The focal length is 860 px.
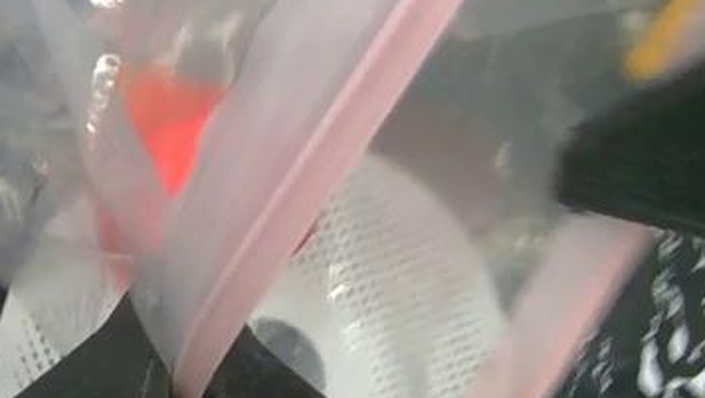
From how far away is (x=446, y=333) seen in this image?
0.343 m

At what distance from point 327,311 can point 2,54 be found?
0.177m

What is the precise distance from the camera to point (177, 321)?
108 mm

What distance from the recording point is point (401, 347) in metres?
0.339

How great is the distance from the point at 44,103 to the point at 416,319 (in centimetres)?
18.2

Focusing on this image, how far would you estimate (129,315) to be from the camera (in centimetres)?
11.1

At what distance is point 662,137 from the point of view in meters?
0.161

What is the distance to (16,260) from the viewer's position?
362 mm

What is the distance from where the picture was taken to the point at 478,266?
34.4cm

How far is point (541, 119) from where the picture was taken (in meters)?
0.438

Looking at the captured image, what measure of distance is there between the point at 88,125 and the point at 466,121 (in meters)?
0.180

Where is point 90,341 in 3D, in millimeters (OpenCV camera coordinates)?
(-31, 17, 99)

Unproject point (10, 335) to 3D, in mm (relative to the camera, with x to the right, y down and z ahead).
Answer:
(-127, 52, 305)

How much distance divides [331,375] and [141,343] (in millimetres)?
241

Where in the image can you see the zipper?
(401, 70)
